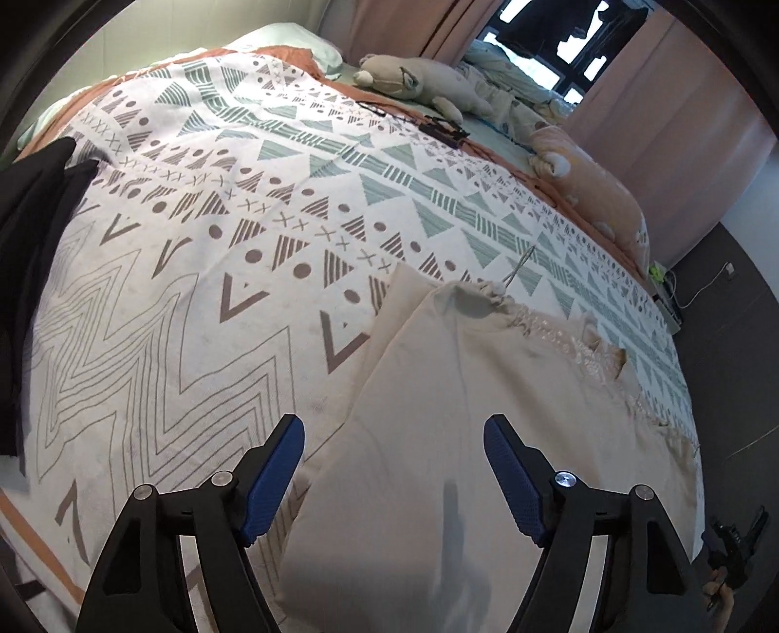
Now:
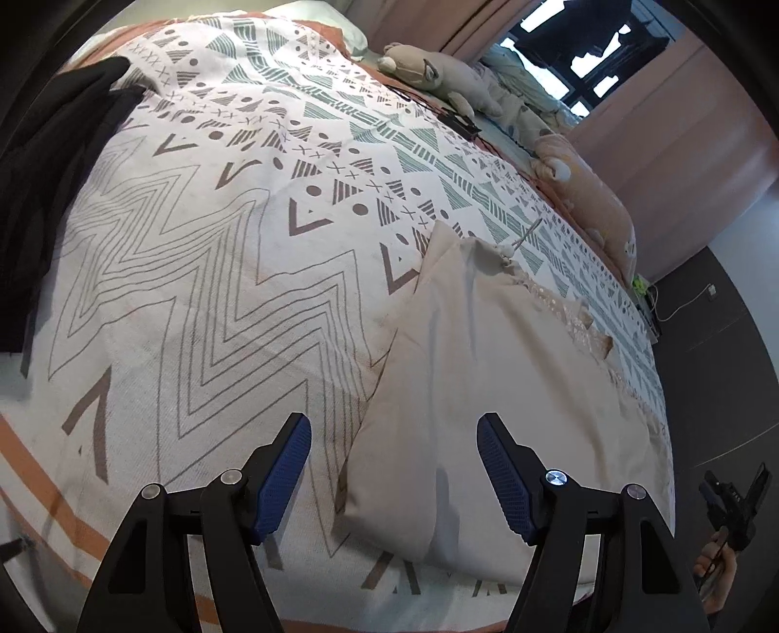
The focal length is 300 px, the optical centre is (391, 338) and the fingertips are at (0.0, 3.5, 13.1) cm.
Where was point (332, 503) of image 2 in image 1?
[270, 588]
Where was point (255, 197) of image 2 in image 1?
[180, 288]
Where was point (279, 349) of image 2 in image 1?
[203, 459]
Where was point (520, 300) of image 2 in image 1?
[510, 348]
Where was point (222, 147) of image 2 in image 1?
[164, 221]
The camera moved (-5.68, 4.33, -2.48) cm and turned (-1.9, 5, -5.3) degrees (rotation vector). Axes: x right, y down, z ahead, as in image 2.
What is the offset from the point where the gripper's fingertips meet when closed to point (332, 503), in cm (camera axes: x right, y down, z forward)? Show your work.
Match in image 1: (270, 588)
Lens distortion: too large to triangulate
Estimated depth ≈ 12.6 cm
Right of the camera ≈ -2.8 cm
Down from the camera ≈ 7.9 cm
Offset = (right, down, depth) - fingertips = (-2.8, 7.9, 12.6) - (0.0, 3.5, 13.1) = (-2.8, 4.4, -0.5) cm
Between the fingers? no
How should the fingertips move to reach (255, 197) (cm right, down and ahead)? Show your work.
Match in image 1: (180, 288)
Lens distortion: too large to triangulate
Estimated depth ≈ 17.7 cm
Right of the camera ≈ -9.5 cm
Down from the camera ≈ -9.9 cm
Offset = (right, down, depth) - fingertips = (-9.5, -9.9, 17.7) - (0.0, 3.5, 13.1) = (-9.5, -13.4, 4.6) cm
Between the fingers? no
